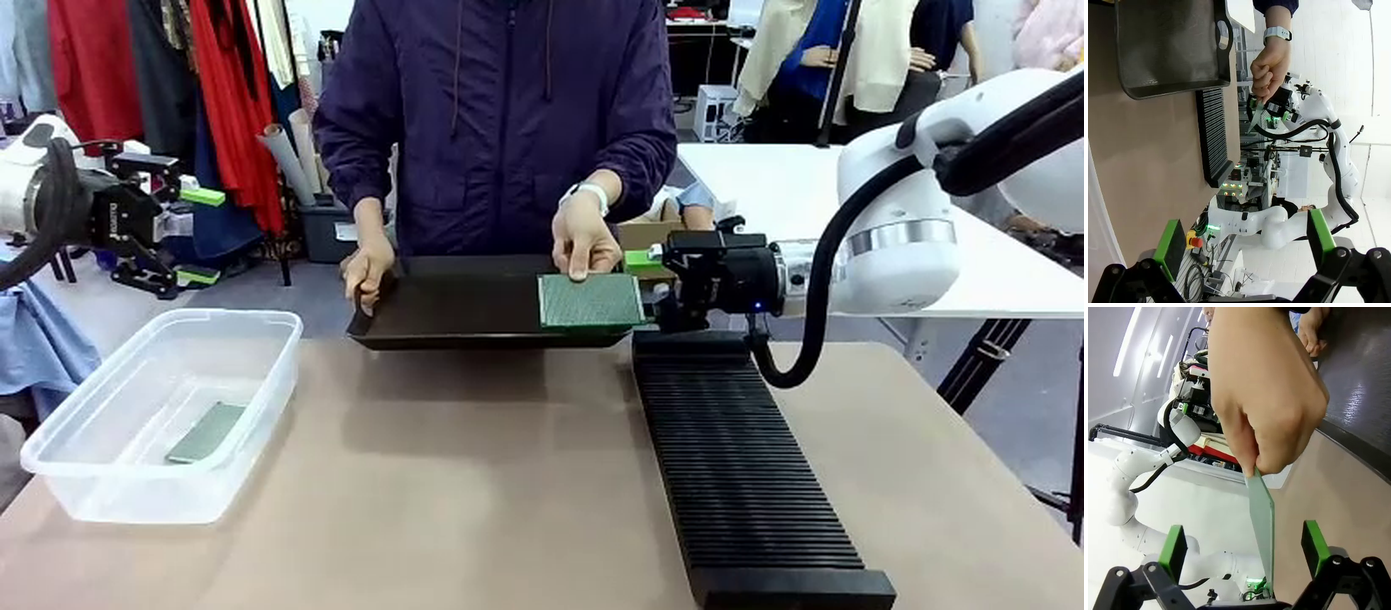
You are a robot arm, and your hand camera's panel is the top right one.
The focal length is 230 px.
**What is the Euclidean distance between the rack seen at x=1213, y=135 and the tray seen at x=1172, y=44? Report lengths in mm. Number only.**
364

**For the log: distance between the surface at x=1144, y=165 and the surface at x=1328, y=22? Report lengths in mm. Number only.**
4438

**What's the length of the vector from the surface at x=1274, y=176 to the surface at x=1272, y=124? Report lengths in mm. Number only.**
662

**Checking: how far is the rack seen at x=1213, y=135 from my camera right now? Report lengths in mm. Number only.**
764

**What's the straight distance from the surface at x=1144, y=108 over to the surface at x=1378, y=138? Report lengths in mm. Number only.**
4870

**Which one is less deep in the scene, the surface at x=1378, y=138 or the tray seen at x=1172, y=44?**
tray seen at x=1172, y=44

